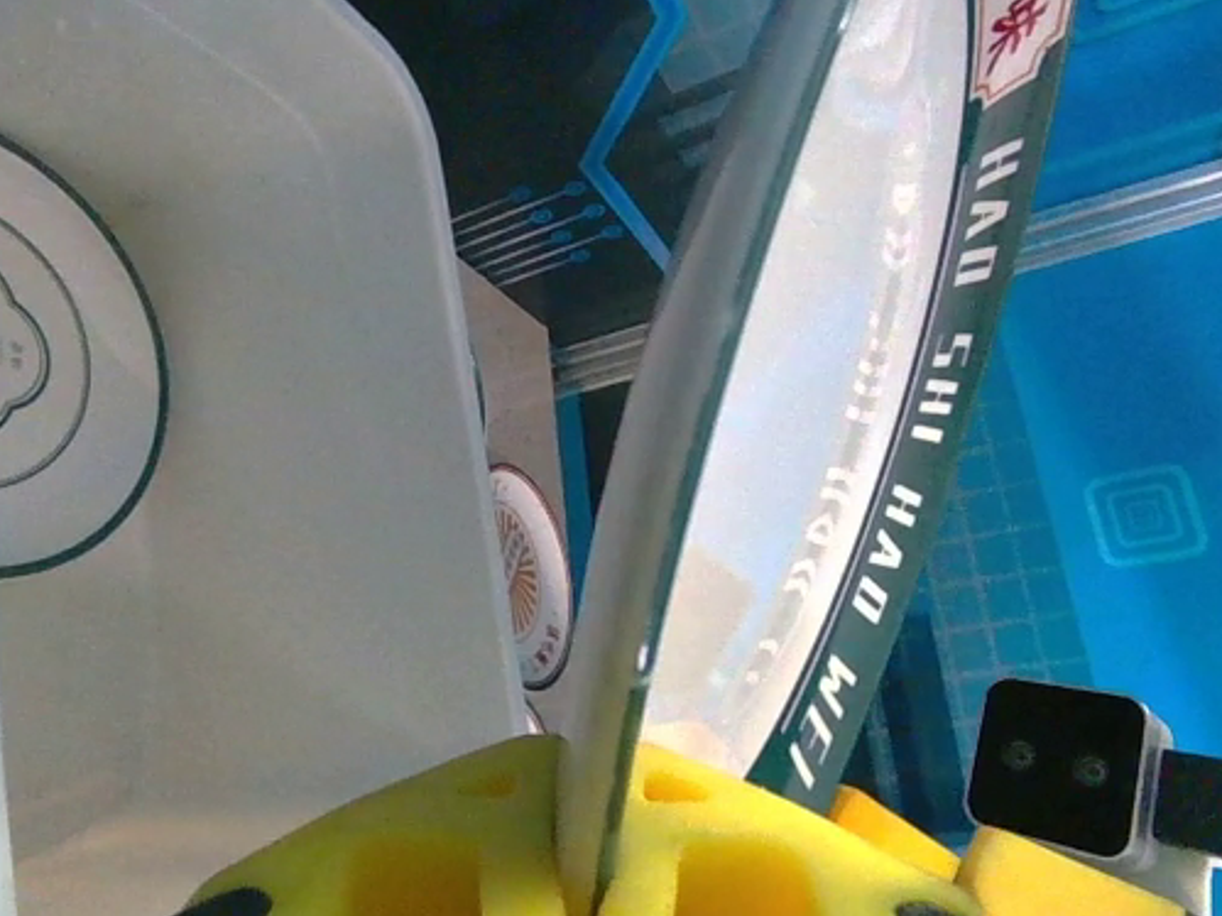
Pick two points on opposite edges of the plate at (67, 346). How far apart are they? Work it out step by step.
Physical size: about 16.3 cm
Edges: (56, 174), (83, 552)
Size in pixels = sqrt((83 - 56)^2 + (552 - 174)^2) = 379 px
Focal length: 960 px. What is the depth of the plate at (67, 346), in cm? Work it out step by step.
Distance from the camera = focal length * physical size / size in pixels = 960 * 16.3 / 379 = 41.3 cm
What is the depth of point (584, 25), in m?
0.594
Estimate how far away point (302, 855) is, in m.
0.067
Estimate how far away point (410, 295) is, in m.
0.404
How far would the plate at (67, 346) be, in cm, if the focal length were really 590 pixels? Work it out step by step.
Distance from the camera = focal length * physical size / size in pixels = 590 * 16.3 / 379 = 25.4 cm
